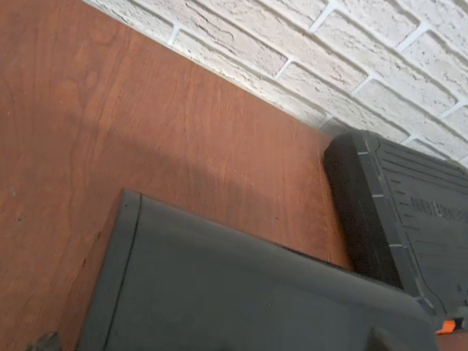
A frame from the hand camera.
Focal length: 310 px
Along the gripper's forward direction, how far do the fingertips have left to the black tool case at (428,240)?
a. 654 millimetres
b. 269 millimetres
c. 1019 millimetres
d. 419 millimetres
b.
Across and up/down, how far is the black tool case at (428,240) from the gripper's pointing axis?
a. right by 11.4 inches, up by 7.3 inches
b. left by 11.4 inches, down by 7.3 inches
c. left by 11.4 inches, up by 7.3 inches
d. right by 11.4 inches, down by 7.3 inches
d.
